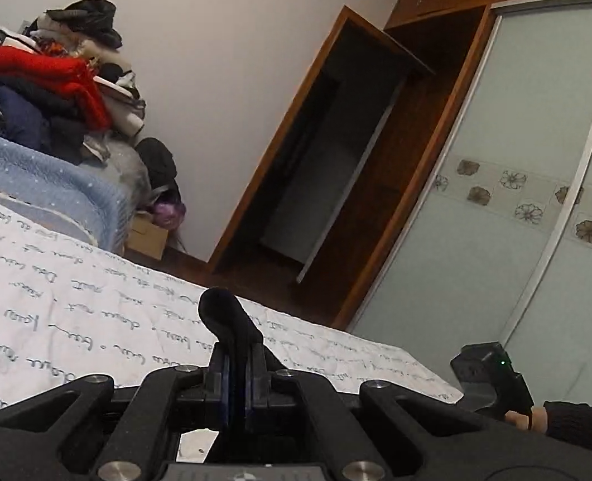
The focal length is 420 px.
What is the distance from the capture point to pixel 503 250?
1.328 m

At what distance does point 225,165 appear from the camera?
2.641 meters

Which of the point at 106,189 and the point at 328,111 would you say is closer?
the point at 106,189

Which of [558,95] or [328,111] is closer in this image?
[558,95]

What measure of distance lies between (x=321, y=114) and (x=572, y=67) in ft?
7.800

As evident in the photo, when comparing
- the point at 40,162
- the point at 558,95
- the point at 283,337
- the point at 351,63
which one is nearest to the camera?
the point at 283,337

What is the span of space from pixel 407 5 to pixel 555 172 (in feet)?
6.653

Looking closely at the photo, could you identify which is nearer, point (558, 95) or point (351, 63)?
point (558, 95)

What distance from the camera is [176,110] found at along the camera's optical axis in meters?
2.403

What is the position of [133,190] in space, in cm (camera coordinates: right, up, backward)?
(-84.7, 26.9, -206.5)

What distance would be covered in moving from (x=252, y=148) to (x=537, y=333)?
2.091 meters

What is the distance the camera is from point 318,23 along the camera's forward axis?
2634 mm

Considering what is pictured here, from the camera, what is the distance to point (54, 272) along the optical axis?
18.41 inches

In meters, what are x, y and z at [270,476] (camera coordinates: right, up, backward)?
(-0.003, -0.037, -0.059)

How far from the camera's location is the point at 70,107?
164.0 centimetres

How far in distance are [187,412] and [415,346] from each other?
1564mm

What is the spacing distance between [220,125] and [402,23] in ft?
4.839

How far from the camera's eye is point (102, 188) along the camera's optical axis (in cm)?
102.1

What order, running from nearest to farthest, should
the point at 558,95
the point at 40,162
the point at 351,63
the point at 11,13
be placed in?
the point at 40,162 < the point at 558,95 < the point at 11,13 < the point at 351,63

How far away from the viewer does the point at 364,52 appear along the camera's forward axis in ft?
9.957

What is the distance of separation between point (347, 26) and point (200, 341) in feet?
9.494

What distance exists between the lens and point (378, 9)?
2.776 metres

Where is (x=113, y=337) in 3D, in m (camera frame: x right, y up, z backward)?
(-0.194, -0.105, -0.408)
